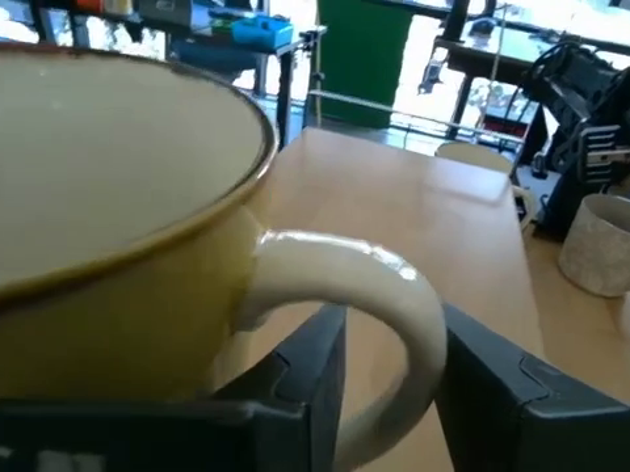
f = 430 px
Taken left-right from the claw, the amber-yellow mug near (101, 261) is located 0.043 m left.
